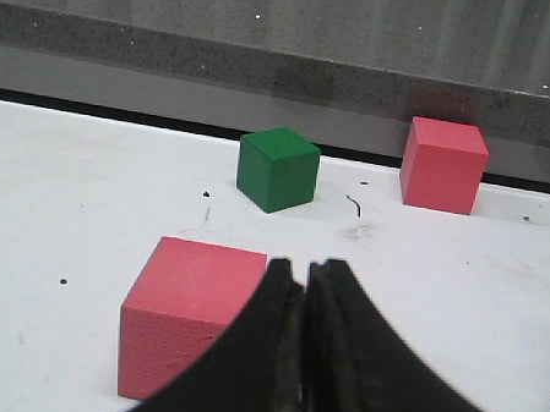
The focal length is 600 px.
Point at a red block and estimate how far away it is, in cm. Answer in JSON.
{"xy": [192, 287], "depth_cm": 29.2}
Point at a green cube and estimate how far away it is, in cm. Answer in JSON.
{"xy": [279, 161], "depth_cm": 46.3}
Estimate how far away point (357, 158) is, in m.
0.593
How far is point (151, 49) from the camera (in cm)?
55.9
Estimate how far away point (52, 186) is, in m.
0.467
